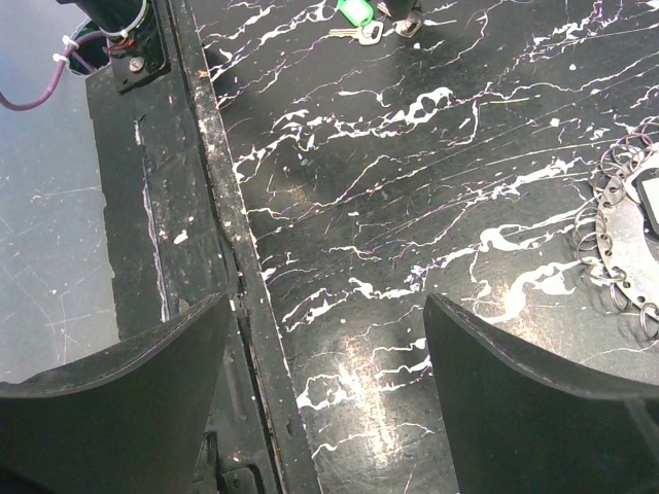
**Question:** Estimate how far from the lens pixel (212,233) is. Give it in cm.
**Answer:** 37.3

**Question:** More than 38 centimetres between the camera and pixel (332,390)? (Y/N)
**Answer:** N

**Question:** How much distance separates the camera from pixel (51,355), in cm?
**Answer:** 38.8

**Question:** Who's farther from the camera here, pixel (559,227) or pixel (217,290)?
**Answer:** pixel (217,290)

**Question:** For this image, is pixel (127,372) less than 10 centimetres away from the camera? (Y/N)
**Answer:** Y

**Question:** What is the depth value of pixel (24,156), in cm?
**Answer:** 48.4

